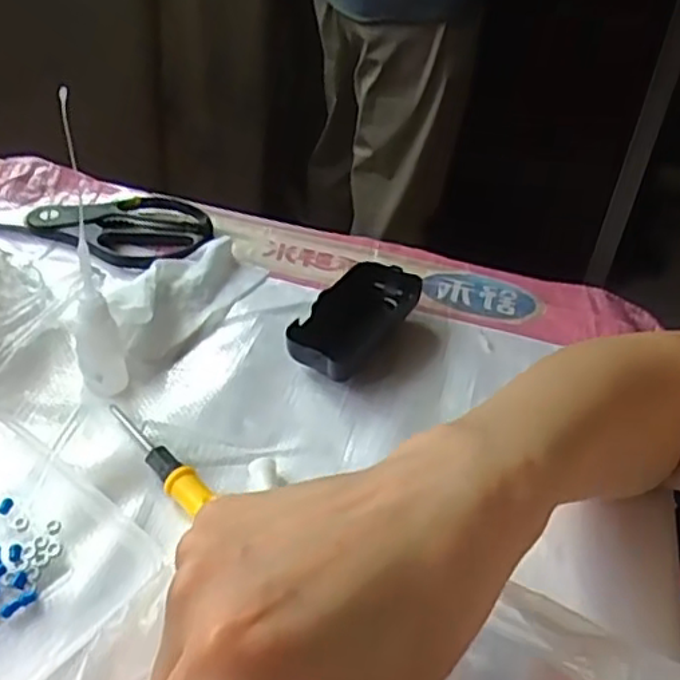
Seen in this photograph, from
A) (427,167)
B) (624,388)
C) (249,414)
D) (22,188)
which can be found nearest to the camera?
(624,388)

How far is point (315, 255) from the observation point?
579 mm

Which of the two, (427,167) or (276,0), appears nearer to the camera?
(276,0)

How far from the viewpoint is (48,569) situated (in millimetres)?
352

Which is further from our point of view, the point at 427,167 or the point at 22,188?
the point at 427,167

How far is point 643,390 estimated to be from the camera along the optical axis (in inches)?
13.44

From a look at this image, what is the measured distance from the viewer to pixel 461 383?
0.480m

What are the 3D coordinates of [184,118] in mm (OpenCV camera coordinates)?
(-306, -435, 1468)

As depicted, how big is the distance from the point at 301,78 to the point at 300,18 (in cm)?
11.9

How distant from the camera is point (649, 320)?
57.4 centimetres

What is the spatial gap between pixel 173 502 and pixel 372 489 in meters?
0.194

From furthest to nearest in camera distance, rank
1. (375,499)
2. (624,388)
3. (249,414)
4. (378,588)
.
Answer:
(249,414) → (624,388) → (375,499) → (378,588)

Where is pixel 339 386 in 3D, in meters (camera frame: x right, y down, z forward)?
(0.000, 0.028, 0.459)

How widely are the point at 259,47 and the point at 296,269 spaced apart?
0.893 m

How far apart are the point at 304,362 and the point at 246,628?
0.290m

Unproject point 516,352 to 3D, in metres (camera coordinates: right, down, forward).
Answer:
(0.119, 0.008, 0.504)

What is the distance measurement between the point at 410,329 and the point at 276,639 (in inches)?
13.96

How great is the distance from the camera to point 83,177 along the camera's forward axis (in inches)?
24.40

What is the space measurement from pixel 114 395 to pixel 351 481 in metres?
0.253

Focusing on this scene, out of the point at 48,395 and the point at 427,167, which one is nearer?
the point at 48,395

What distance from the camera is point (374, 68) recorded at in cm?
116.4

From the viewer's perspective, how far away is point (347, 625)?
0.619ft

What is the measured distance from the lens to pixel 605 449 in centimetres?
29.9
